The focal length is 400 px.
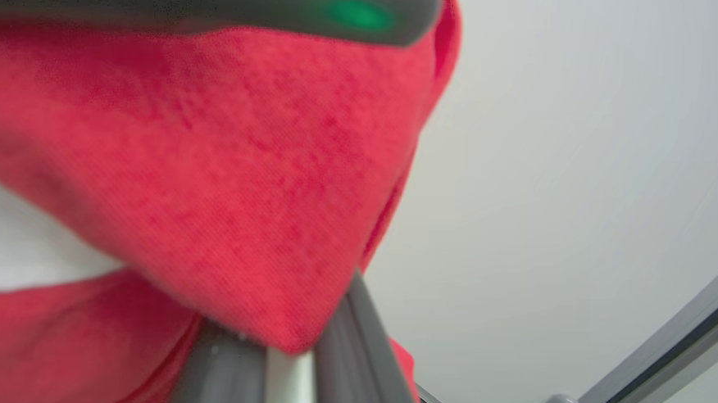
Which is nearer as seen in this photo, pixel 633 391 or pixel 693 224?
pixel 693 224

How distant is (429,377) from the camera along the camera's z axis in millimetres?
749

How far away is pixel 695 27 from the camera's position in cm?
48.5

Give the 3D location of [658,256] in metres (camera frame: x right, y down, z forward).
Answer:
(0.379, 0.069, 0.570)

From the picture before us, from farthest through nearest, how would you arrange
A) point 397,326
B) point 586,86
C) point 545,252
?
point 397,326 > point 545,252 > point 586,86

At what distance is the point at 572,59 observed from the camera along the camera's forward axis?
537mm

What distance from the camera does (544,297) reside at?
0.64m

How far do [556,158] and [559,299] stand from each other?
0.20 meters

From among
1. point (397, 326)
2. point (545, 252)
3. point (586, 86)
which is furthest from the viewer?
point (397, 326)

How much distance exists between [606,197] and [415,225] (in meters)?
0.26

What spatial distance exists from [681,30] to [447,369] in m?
0.58

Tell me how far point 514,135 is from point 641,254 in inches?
8.62

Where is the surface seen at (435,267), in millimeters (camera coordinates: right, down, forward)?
(119, 106, 686)

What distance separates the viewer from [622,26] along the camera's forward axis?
0.51m

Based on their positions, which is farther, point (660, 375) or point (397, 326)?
point (397, 326)

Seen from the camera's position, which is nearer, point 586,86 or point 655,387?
point 586,86

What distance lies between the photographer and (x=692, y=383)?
0.60 metres

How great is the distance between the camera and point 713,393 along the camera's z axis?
59.2 centimetres

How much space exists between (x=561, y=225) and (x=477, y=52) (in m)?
0.27

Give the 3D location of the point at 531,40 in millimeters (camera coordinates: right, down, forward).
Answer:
(223, -211, 545)

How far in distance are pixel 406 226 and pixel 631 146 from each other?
316mm

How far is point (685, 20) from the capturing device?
19.15 inches

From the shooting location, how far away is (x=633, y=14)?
50.1 cm
